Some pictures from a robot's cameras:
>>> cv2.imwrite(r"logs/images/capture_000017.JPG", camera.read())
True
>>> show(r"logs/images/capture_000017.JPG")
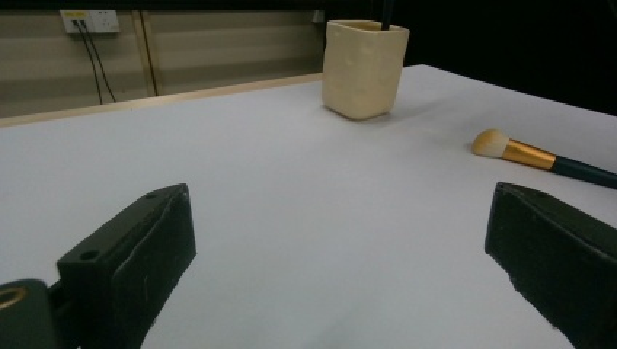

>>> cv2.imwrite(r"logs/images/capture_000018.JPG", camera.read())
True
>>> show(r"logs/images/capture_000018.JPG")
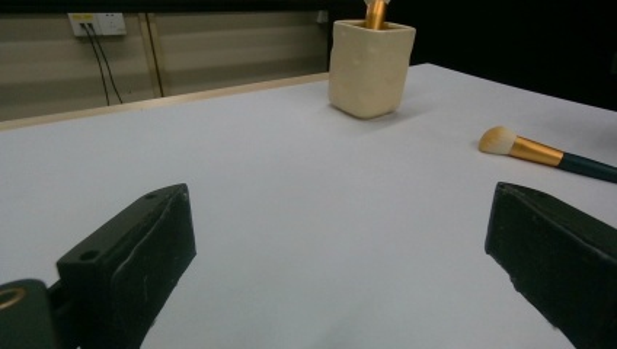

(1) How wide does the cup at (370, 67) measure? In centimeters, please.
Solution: 9.4 centimeters
